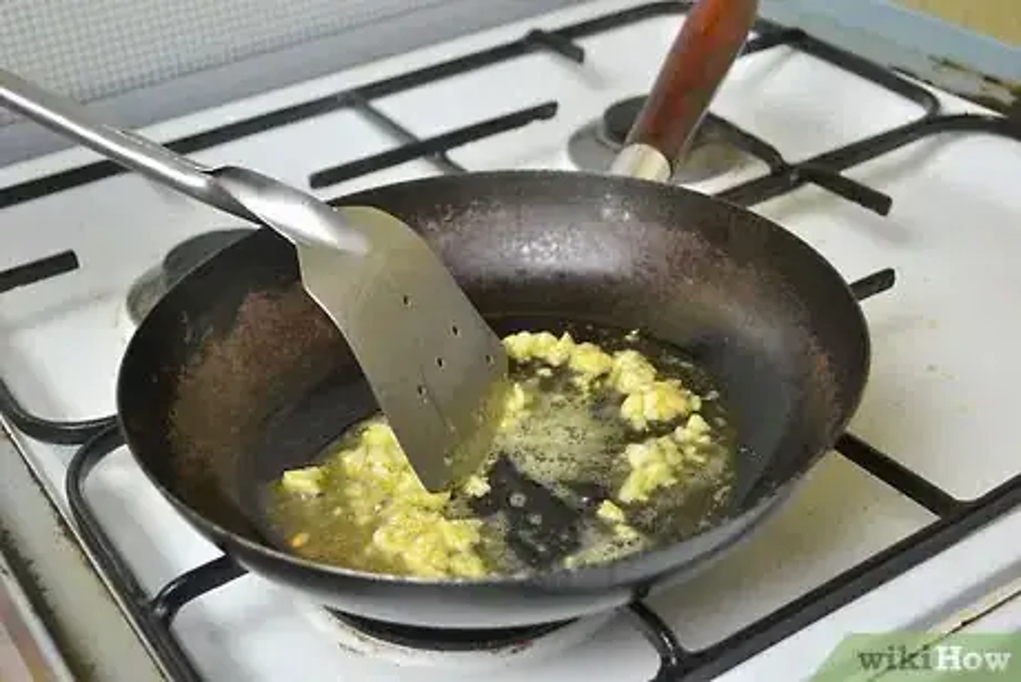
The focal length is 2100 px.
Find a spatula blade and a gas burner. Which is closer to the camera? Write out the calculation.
Spatula blade: at (413, 345), depth: about 75.8 cm
Gas burner: at (453, 640), depth: about 68.2 cm
Compare the depths: 68.2 < 75.8
Answer: gas burner
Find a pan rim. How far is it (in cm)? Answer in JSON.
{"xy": [549, 576], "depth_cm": 61.9}
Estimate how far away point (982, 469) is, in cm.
75.1
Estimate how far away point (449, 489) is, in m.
0.73
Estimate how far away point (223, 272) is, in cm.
78.7
